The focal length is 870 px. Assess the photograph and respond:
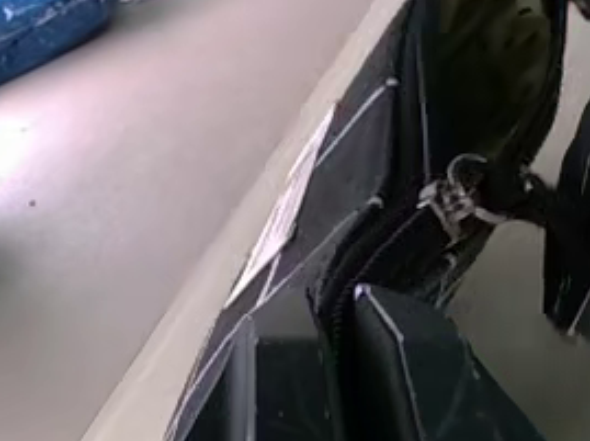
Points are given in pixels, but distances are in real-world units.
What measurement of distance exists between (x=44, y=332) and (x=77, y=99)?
9.88 inches

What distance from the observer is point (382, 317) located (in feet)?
0.27

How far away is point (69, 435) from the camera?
0.851 feet

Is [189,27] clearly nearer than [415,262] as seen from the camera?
No

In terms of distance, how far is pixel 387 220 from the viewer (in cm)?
12.0

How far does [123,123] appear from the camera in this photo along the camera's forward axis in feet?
1.54

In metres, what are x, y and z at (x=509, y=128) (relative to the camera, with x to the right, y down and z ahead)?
(0.040, -0.017, 0.167)

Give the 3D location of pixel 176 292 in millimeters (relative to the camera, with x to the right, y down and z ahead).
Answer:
(-42, 26, 306)

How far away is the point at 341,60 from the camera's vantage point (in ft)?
1.41

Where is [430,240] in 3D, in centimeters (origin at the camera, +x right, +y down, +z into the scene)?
(1.9, 0.3, 12.2)

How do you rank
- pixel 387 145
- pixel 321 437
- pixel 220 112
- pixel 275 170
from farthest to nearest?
pixel 220 112, pixel 275 170, pixel 387 145, pixel 321 437

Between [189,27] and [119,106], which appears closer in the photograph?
[119,106]

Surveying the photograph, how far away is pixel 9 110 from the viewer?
57.5 centimetres

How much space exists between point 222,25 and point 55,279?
25.7cm

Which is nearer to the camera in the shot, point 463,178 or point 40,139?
point 463,178

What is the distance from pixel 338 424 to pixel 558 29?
12.7cm

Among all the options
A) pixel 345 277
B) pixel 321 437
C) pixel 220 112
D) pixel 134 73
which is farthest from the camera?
pixel 134 73

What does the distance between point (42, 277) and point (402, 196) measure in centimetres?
26.1

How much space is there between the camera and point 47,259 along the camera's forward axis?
367mm

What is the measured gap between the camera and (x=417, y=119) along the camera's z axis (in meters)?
0.14

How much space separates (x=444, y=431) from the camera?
0.225ft

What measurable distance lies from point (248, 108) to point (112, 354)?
17.2cm
